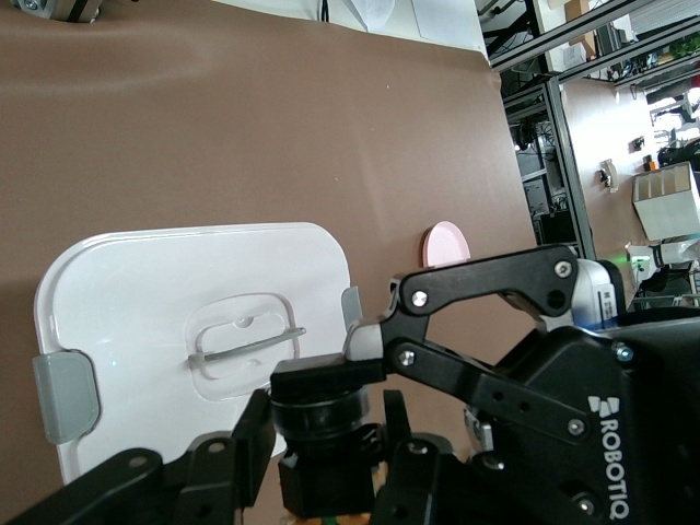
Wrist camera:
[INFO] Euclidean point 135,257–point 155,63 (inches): 12.8
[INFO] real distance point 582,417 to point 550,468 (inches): 0.7
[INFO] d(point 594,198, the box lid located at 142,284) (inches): 77.0
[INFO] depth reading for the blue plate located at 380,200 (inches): No blue plate visible.
